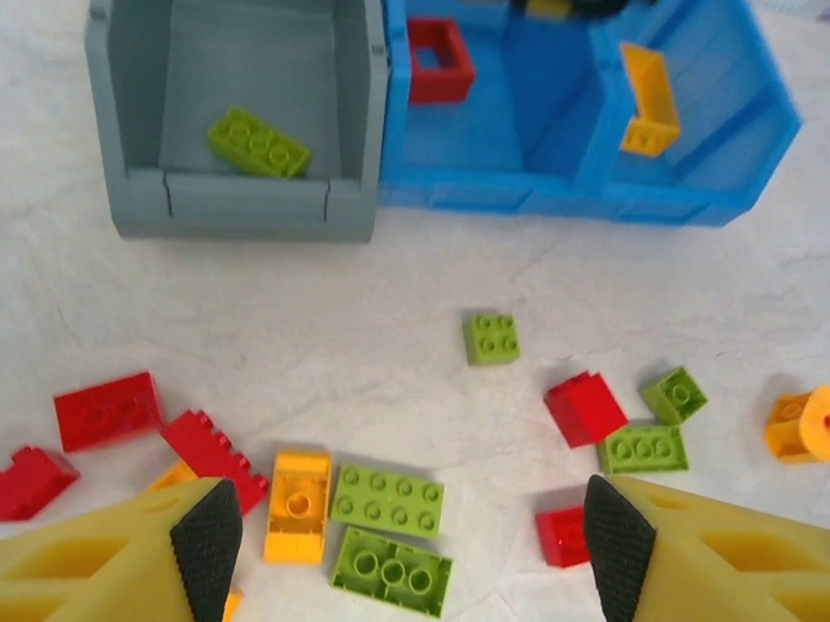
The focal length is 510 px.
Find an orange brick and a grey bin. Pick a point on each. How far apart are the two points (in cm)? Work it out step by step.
Orange brick: pixel (297, 504), depth ~ 28.0 cm
Grey bin: pixel (247, 207), depth ~ 30.3 cm
Offset across the image ~ 17.2 cm
Depth offset = 30.3 - 28.0 = 2.3 cm
Distance = sqrt(offset across the image**2 + depth offset**2) = sqrt(17.2**2 + 2.3**2) = 17.4 cm
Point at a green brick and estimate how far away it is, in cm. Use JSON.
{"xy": [260, 140], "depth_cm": 35.0}
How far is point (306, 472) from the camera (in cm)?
28.6
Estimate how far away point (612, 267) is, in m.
0.418
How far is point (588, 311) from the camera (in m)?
0.397
